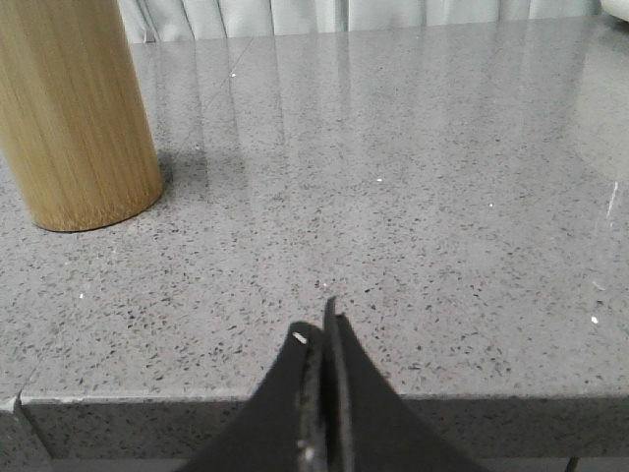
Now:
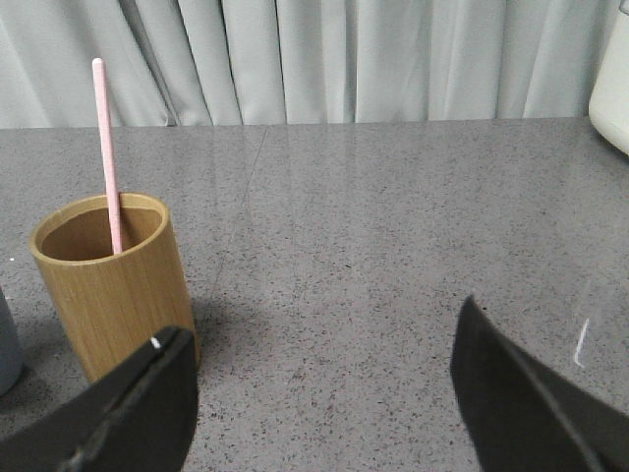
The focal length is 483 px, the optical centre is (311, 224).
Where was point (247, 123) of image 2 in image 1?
[231, 36]
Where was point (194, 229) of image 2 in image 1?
[166, 107]
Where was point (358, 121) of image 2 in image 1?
[351, 29]
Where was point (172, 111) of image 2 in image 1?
[151, 26]
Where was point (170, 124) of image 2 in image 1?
[149, 40]
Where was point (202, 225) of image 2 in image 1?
[176, 104]
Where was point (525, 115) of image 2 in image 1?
[531, 16]
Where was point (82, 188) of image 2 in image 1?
hidden
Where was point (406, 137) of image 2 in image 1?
[403, 38]
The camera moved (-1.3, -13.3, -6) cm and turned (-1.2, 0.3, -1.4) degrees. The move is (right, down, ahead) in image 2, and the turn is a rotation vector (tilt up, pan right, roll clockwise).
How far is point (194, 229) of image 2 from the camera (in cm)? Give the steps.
In image 1: (166, 107)
Lens distortion: small
Corrected for the turn = (166, 107) rotated by (1.2, -0.3, 1.4) degrees = (165, 92)
Shift in y = 92 − 229 = -137 px
Pixels from centre = 92 − 224 = -132 px
Depth = (focal length × move down − pixels from centre × move ahead) / shift = (483 × (-13.3) − (-132) × (-6)) / (-137) = (-6423.9 − 792) / (-137) = -7215.9 / (-137) = 52.7 cm
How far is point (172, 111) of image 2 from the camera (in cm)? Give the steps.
In image 1: (151, 26)
Lens distortion: small
Corrected for the turn = (151, 26) rotated by (1.2, -0.3, 1.4) degrees = (152, 10)
Shift in y = 10 − 111 = -101 px
Pixels from centre = 10 − 224 = -214 px
Depth = (focal length × move down − pixels from centre × move ahead) / shift = (483 × (-13.3) − (-214) × (-6)) / (-101) = (-6423.9 − 1284) / (-101) = -7707.9 / (-101) = 76.3 cm
